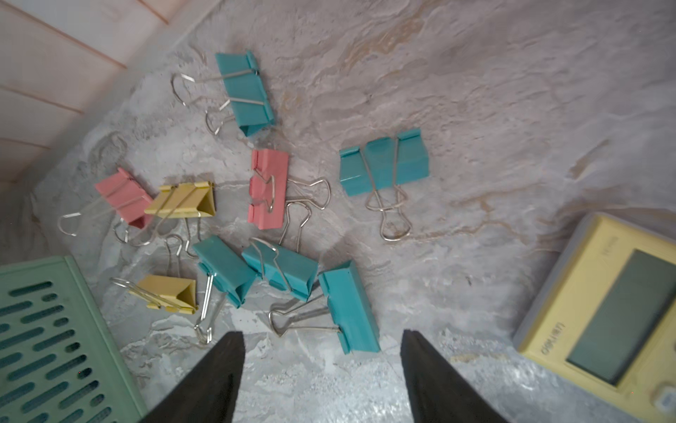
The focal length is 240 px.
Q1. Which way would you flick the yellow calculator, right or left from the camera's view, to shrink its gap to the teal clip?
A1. left

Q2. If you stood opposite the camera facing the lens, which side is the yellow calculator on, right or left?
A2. left

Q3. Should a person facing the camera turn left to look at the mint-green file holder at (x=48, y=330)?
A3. no

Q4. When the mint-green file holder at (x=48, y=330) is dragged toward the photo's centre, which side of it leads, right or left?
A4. right

